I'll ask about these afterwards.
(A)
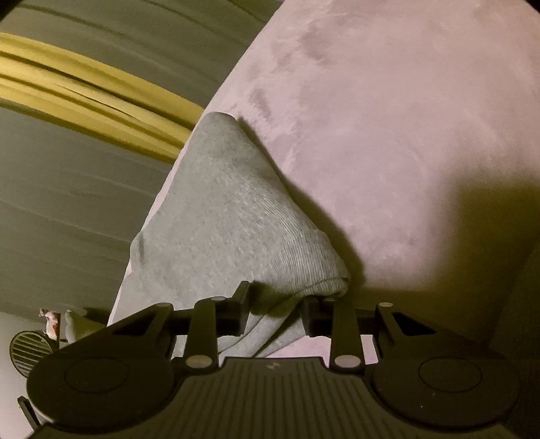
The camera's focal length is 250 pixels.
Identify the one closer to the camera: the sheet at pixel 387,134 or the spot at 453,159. The spot at 453,159.
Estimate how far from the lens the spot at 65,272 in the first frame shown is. Roughly 121.6 cm.
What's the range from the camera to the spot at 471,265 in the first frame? Roughly 9.3 cm.
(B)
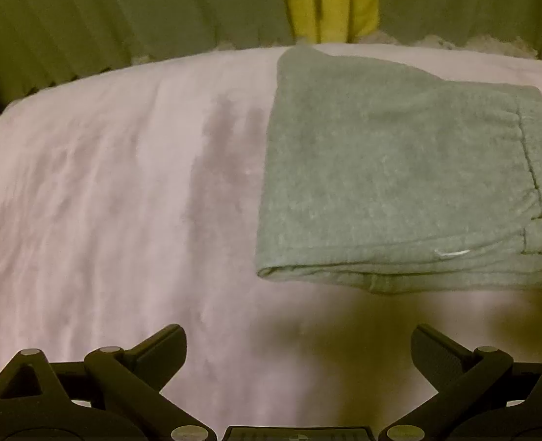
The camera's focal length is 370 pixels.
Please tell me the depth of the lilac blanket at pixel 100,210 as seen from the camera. Roughly 45.4 cm.
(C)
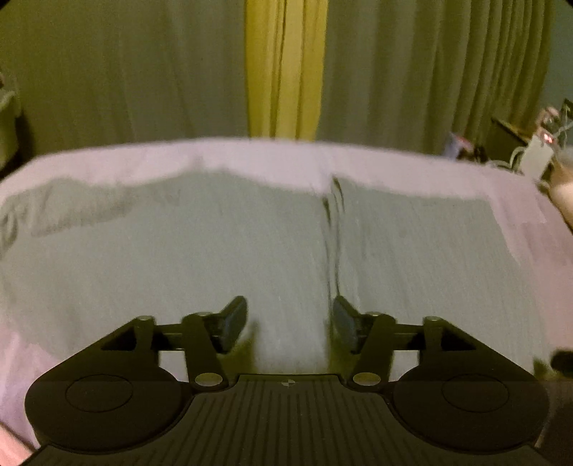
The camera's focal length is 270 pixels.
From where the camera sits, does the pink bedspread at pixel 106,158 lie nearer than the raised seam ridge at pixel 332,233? No.
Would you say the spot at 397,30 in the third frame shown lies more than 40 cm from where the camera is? Yes.
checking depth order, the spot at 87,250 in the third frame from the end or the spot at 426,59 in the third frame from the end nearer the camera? The spot at 426,59 in the third frame from the end.
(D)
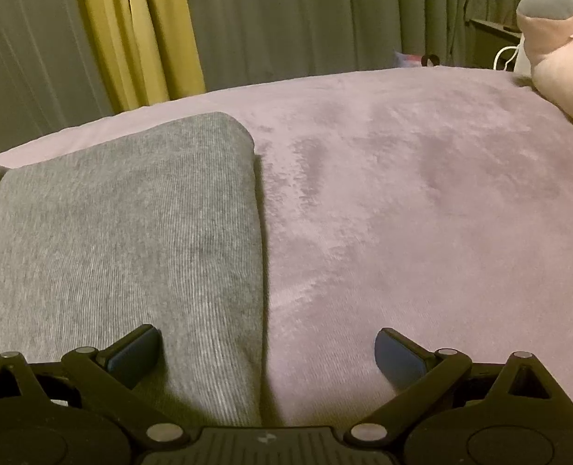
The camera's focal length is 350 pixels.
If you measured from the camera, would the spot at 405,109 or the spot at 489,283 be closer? The spot at 489,283.
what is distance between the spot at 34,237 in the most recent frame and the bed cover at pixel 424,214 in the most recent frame Roughly 25.2 cm.
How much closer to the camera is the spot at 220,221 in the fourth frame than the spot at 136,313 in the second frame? 20.9 cm.
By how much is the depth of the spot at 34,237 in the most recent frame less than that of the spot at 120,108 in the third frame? 74.7 cm.
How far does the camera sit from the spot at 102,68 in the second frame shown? Roughly 134.8 cm.
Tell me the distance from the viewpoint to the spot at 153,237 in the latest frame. Roughly 17.2 cm.
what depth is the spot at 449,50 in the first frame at Roughly 11.2 cm.
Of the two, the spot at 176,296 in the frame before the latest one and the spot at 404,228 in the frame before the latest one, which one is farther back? The spot at 404,228 in the frame before the latest one.
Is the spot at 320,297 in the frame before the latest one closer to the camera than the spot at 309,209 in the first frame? No.
